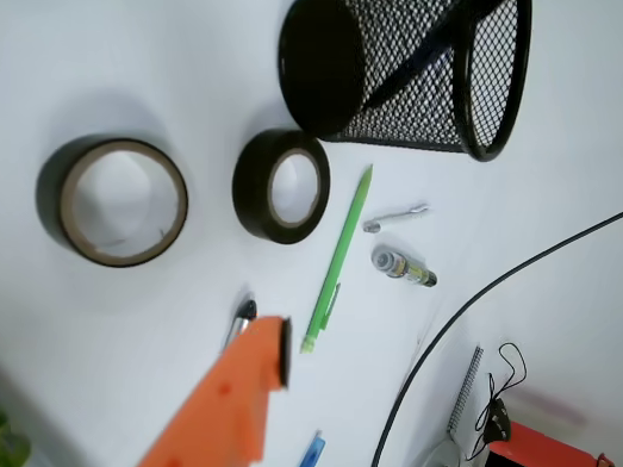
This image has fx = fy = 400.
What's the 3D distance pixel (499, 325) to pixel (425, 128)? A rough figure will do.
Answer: 77 centimeters
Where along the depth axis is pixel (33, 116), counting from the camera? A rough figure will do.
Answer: 14 centimeters, roughly.
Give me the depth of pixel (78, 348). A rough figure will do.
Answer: That's 16 centimeters.
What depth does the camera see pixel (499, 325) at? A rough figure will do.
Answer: 83 centimeters from the camera.
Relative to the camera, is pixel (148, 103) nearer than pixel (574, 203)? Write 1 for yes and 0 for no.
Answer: 1
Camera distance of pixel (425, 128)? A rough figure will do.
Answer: 18 centimeters or so.
